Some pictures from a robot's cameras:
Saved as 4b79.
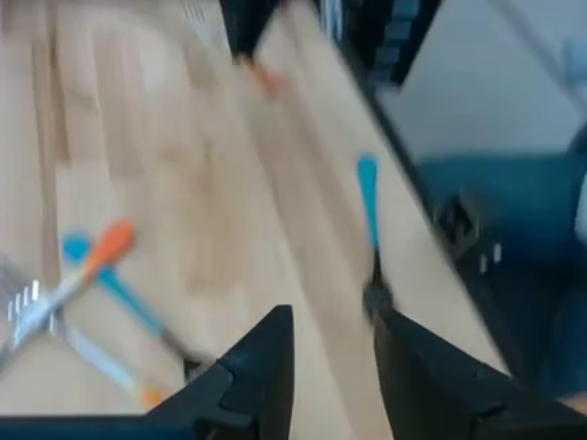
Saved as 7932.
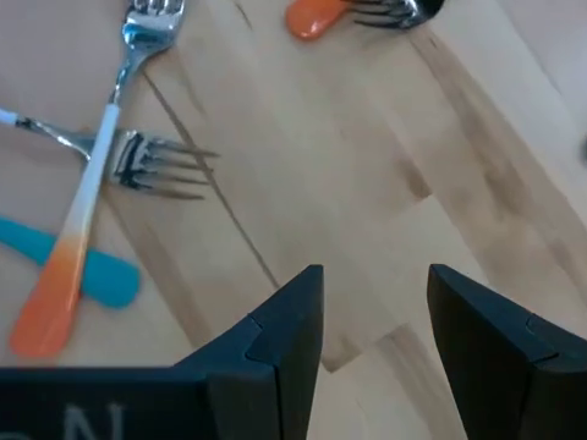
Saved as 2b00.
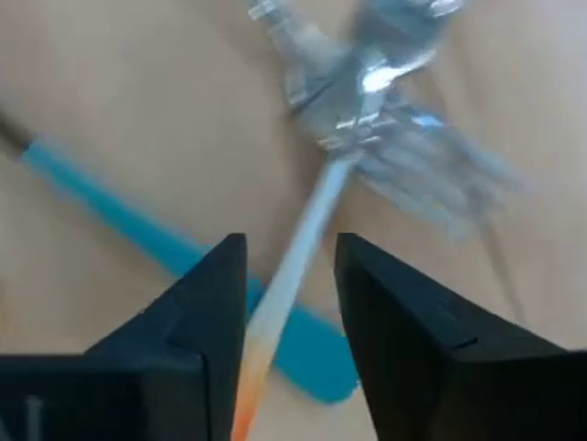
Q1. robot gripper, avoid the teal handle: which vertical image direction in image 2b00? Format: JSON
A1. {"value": "up"}

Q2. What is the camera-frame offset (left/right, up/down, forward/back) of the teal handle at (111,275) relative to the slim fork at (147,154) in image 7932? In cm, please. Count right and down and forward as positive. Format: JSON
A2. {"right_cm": -1.2, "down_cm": 5.4, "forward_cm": -0.8}

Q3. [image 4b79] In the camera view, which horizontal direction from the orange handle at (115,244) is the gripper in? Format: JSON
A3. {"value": "right"}

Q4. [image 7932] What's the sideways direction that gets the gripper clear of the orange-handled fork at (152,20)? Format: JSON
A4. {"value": "right"}

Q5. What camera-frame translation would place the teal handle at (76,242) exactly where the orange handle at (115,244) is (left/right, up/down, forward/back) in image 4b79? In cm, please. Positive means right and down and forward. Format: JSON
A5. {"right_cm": 3.1, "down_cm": 0.1, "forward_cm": 0.0}

